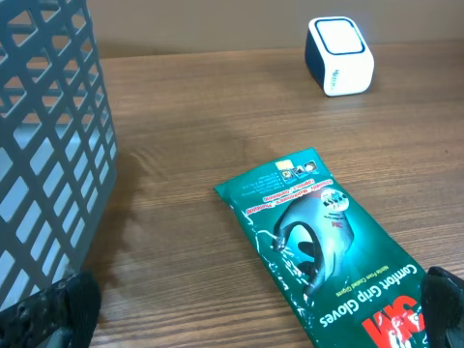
- Forward gap along the approach axis between gripper tips and the grey basket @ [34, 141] in inches? No need to be exact. Just the number.
= 4
- Can you see if the grey basket is left of the fingertips? Reply YES or NO.
= YES
